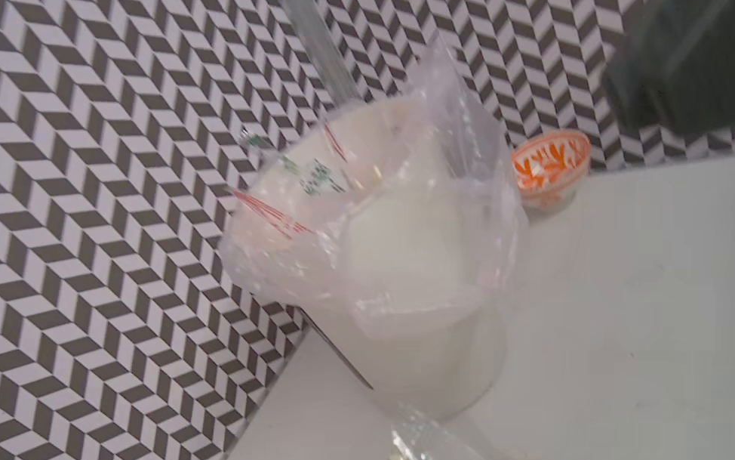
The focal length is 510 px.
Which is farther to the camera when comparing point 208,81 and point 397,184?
point 208,81

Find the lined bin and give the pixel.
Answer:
[416,345]

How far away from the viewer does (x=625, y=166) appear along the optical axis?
624mm

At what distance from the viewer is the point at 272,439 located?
573mm

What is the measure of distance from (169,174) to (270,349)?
0.259m

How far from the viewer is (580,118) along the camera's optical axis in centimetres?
68.6

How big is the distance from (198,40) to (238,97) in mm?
79

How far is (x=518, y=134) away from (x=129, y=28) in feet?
1.664

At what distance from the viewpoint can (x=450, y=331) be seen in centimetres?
42.5

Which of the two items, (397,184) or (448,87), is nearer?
(397,184)

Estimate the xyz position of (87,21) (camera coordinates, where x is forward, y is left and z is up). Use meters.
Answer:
(0.571, 0.294, 0.200)

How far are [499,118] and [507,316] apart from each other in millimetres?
309

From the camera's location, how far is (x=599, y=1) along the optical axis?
1.951 feet

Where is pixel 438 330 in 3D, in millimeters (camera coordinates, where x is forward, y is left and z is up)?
(418, -61, -81)

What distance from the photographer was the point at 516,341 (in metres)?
0.508

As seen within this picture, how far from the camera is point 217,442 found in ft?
2.089

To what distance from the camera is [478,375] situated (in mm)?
466

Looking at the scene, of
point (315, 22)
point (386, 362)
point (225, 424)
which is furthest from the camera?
point (315, 22)
